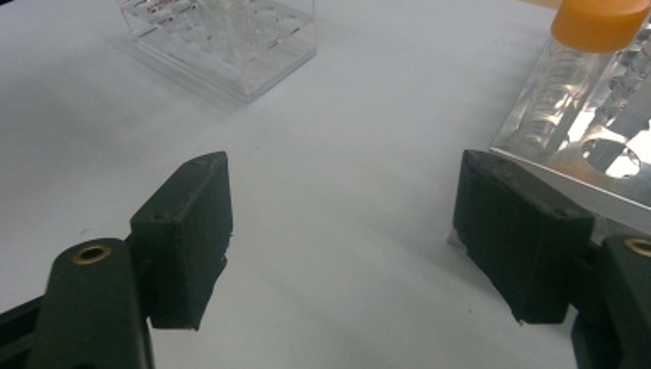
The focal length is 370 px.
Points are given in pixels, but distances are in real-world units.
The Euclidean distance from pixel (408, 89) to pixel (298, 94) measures 83 mm.
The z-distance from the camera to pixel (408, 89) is 278 mm.
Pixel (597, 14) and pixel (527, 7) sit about 296 mm from each other.
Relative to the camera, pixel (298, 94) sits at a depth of 279 mm.
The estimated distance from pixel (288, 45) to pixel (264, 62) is 29 mm.
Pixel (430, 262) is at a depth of 192 mm.
